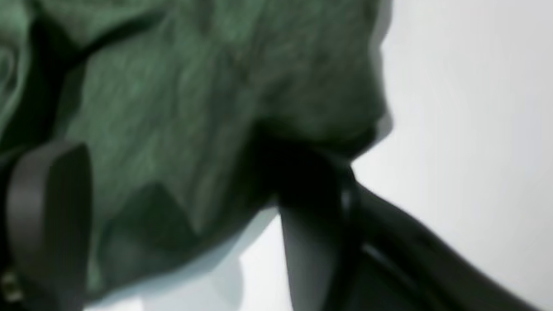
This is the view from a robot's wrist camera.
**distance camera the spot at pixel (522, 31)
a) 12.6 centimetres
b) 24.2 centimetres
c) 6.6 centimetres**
a

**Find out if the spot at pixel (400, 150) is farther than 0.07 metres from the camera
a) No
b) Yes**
b

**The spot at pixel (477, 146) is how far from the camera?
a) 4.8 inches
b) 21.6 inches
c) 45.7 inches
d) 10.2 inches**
a

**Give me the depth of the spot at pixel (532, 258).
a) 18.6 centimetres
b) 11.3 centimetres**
b

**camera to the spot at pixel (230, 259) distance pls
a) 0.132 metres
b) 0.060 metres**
a

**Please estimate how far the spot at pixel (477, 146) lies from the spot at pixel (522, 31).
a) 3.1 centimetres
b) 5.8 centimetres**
a

